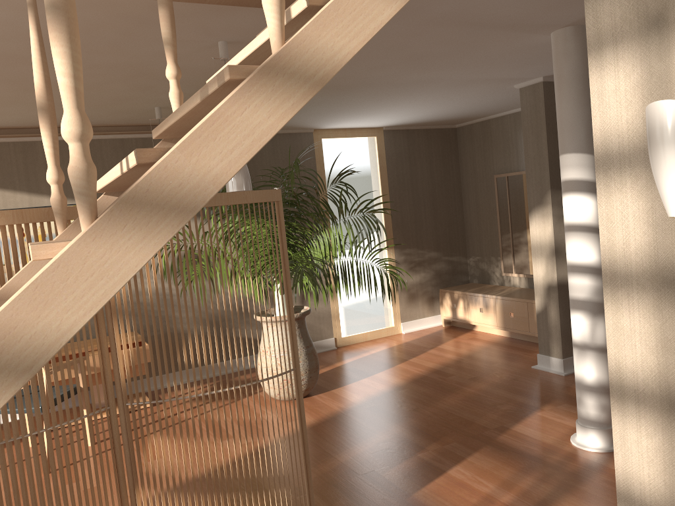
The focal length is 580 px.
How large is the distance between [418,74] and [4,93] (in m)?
2.73

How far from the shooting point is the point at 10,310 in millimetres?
1008

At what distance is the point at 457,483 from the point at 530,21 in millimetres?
2476

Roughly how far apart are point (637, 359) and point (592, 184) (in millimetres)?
1856

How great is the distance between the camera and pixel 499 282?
22.5 ft

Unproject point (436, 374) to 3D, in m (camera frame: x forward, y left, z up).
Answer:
(5.13, -0.87, -1.07)

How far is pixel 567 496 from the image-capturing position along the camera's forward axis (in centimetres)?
291

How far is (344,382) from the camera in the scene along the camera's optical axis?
5.17 m

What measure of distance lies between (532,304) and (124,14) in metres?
4.49

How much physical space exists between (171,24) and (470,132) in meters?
5.43

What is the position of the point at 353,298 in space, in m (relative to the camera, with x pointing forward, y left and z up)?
(6.58, -0.18, -0.51)

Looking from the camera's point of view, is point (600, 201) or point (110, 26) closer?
point (600, 201)

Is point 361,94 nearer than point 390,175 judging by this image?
Yes

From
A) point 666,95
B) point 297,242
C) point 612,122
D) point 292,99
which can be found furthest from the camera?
point 297,242

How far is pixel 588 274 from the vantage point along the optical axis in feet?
10.9

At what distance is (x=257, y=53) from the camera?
1691mm

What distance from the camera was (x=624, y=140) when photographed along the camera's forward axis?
160cm

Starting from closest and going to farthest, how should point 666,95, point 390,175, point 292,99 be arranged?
point 292,99 → point 666,95 → point 390,175

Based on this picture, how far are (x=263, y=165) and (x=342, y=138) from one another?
3.27 ft

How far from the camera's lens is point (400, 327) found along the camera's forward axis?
22.5ft

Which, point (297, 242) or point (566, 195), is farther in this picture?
point (297, 242)

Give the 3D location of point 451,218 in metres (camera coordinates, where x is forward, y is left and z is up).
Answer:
(7.19, -1.41, 0.43)

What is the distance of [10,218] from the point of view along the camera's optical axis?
1983mm
